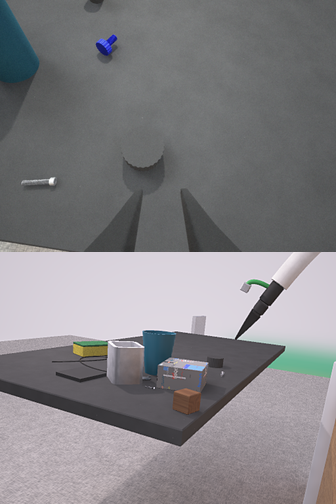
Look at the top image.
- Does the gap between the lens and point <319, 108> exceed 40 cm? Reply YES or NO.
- NO
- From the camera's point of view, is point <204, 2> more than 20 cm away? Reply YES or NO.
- YES
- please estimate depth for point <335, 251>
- 21.7 cm
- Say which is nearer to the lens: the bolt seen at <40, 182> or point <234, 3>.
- the bolt seen at <40, 182>
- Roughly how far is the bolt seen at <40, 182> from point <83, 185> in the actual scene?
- 4.6 cm
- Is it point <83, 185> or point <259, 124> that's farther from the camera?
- point <259, 124>
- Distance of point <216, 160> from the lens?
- 24.5 cm
